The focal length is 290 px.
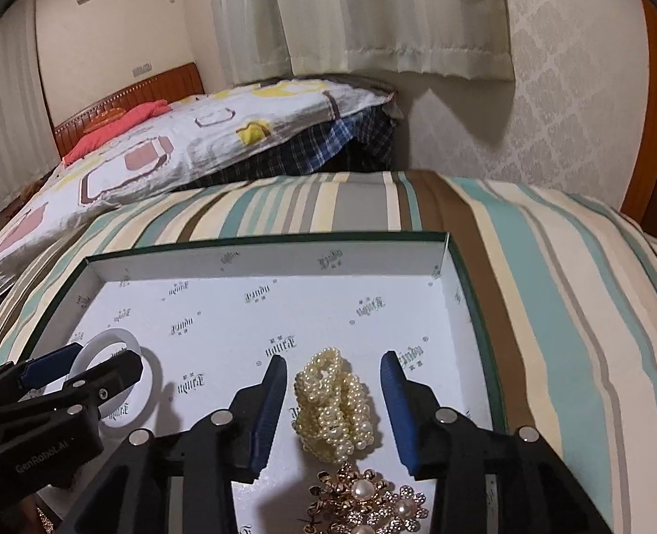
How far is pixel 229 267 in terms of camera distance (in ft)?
0.668

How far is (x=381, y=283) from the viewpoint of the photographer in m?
0.187

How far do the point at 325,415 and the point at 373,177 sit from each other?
0.974 feet

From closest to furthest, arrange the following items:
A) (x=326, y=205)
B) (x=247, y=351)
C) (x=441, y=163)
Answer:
(x=247, y=351) < (x=326, y=205) < (x=441, y=163)

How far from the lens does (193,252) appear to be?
19.8cm

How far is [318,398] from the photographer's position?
0.114 metres

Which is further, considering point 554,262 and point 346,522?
point 554,262

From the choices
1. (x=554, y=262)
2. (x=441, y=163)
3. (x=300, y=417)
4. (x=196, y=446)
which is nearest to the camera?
(x=196, y=446)

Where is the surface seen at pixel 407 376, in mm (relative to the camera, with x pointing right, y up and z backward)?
(41, -56, -135)

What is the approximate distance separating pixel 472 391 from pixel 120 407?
0.204m

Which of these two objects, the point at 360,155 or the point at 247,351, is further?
the point at 360,155

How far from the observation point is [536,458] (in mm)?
47

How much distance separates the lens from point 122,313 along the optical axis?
19.5 centimetres

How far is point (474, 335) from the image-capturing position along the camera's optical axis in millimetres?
121

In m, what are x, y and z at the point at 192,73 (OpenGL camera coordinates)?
(-1.207, 1.758, -1.921)

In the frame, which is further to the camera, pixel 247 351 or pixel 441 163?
pixel 441 163

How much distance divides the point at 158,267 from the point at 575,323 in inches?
12.70

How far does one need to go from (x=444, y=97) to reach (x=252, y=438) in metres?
0.855

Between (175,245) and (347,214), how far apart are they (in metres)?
0.145

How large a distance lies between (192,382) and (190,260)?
0.315 ft

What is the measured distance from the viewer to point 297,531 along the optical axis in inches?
3.22

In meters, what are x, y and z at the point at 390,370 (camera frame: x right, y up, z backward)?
(0.023, -0.038, -0.100)

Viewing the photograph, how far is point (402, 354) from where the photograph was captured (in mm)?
146
